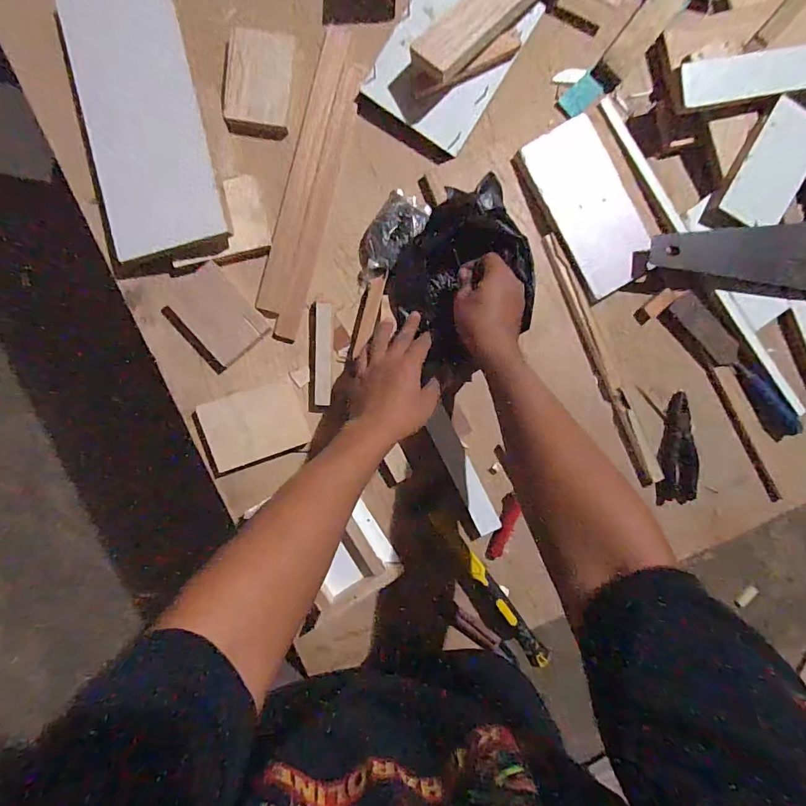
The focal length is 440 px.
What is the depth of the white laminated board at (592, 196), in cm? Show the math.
Opposite edges: (546, 132), (629, 282)
Actual span across the line of sight: about 22.5 cm
Span in the image = sqrt((629 - 546)^2 + (282 - 132)^2) = 171 px
Distance = focal length * actual span / span in the image = 440 * 22.5 / 171 = 57.9 cm
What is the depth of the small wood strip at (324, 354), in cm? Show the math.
Opposite edges: (323, 302), (323, 406)
Actual span across the line of sight: about 13.8 cm
Span in the image = 406 - 302 = 104 px
Distance = focal length * actual span / span in the image = 440 * 13.8 / 104 = 58.4 cm
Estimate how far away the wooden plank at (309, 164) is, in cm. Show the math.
Opposite edges: (350, 32), (273, 333)
Actual span across the line of sight: about 40.4 cm
Span in the image = sqrt((350 - 273)^2 + (333 - 32)^2) = 311 px
Distance = focal length * actual span / span in the image = 440 * 40.4 / 311 = 57.2 cm
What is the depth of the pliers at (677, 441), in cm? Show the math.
Opposite edges: (682, 391), (678, 504)
Actual span across the line of sight: about 15.8 cm
Span in the image = sqrt((682 - 678)^2 + (504 - 391)^2) = 113 px
Distance = focal length * actual span / span in the image = 440 * 15.8 / 113 = 61.5 cm
